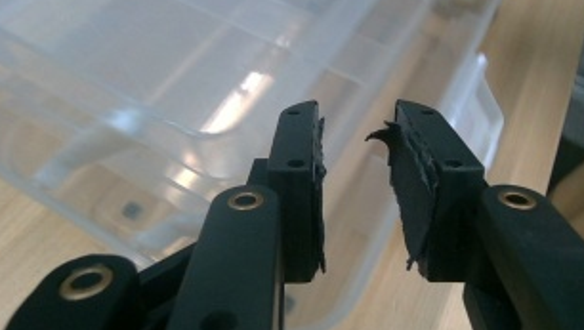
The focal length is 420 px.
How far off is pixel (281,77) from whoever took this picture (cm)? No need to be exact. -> 35
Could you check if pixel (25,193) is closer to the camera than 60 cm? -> Yes
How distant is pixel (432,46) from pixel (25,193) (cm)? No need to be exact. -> 35
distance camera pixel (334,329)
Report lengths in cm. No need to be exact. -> 25
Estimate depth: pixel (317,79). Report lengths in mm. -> 348
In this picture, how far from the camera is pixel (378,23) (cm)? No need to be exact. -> 39
